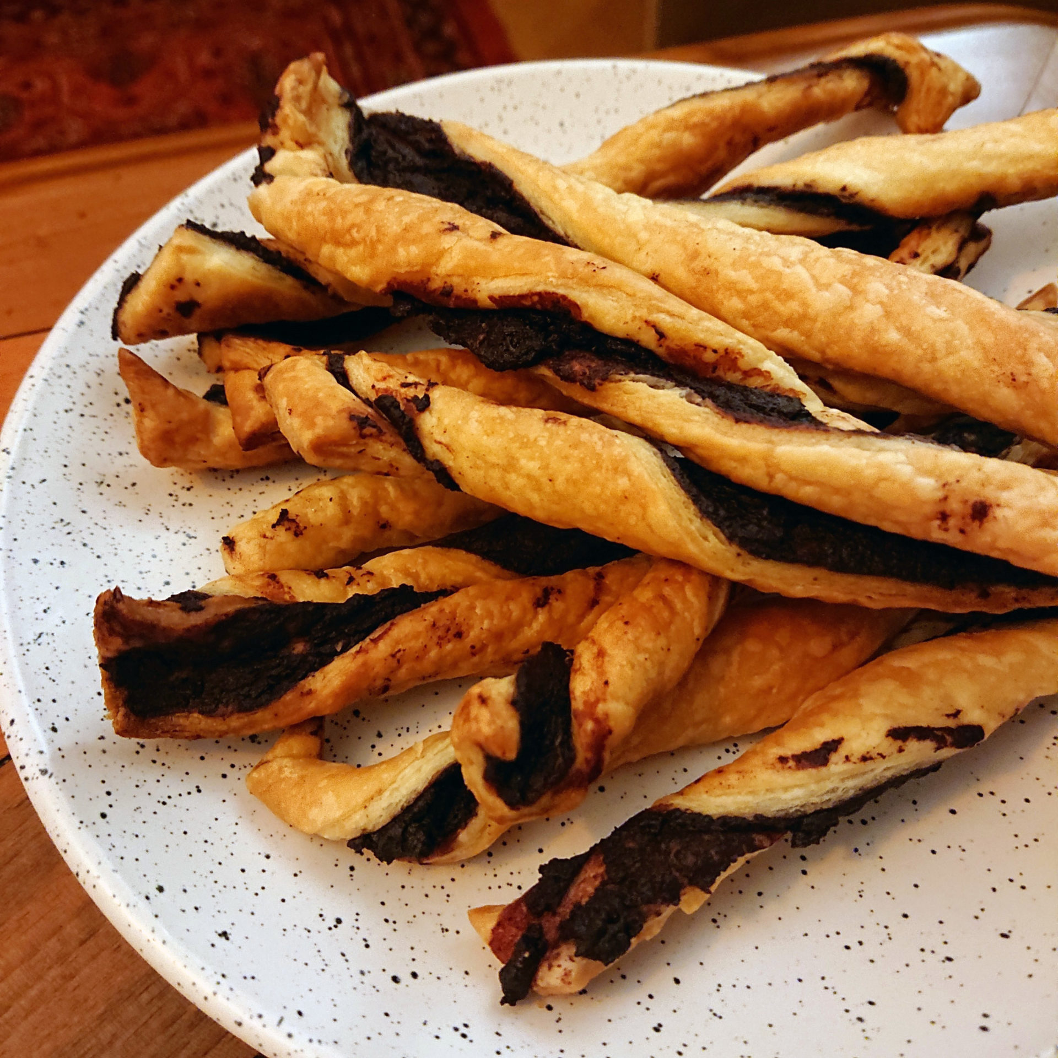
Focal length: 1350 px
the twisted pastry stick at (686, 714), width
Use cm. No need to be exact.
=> 3cm.
